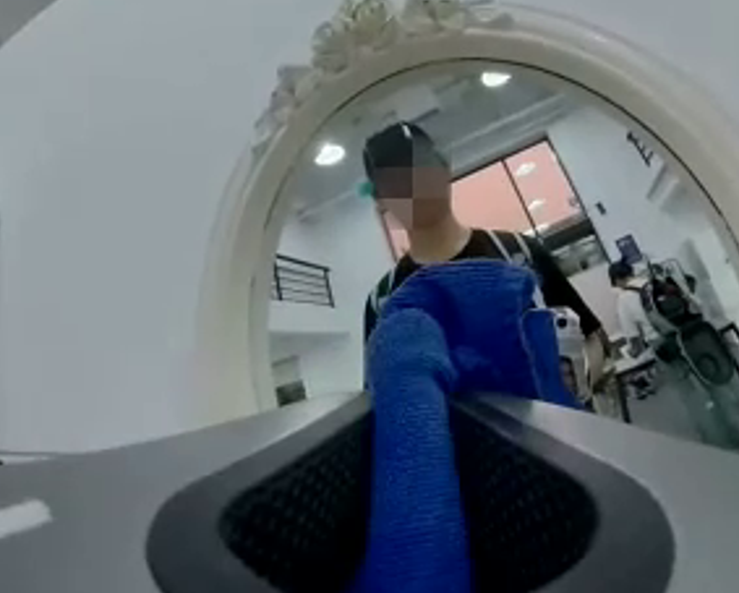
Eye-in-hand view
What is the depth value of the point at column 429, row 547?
~0.082 meters
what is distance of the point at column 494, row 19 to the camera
~0.287 meters
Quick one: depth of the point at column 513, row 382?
~0.113 meters
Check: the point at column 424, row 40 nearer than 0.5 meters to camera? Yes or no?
Yes
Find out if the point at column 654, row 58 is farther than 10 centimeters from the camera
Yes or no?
Yes
